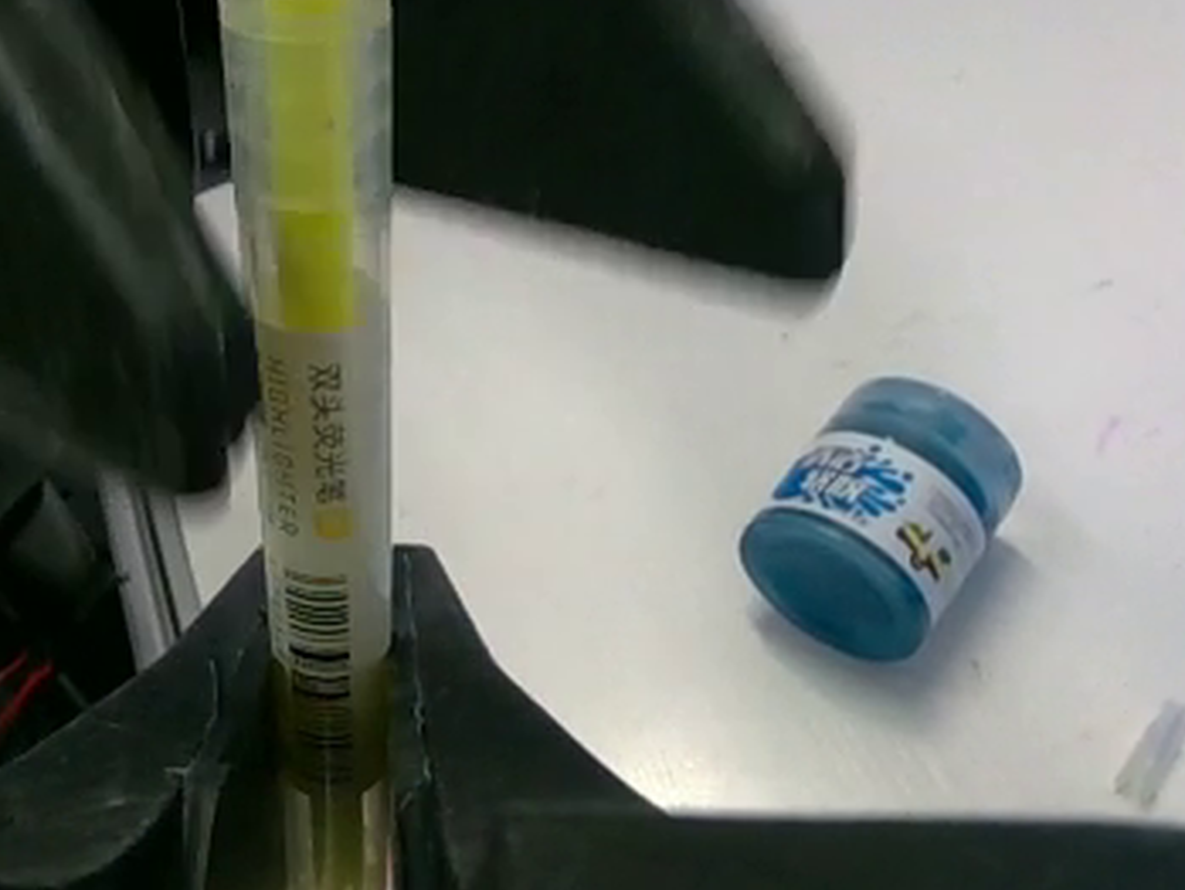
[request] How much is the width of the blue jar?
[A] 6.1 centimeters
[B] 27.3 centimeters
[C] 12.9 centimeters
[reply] A
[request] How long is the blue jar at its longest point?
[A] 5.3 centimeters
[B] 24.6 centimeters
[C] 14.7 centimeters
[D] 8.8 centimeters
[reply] D
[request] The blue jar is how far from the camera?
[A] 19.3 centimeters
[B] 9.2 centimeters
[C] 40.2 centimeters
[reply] C
